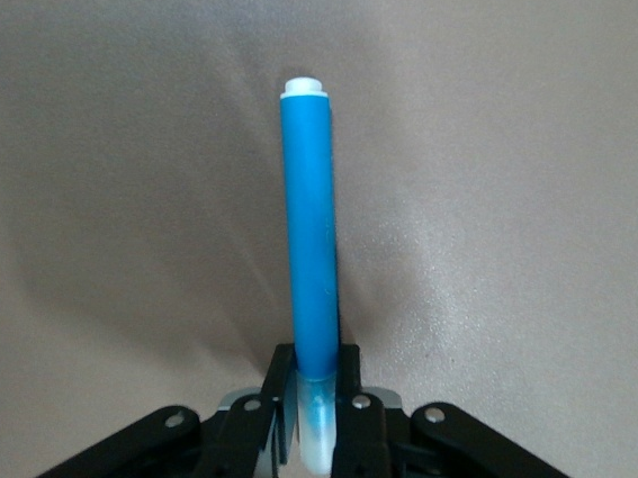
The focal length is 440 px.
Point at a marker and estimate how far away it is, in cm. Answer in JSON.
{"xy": [304, 100], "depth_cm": 13.1}
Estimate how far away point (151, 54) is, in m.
0.139
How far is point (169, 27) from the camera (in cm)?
13.9
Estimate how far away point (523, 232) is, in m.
0.154
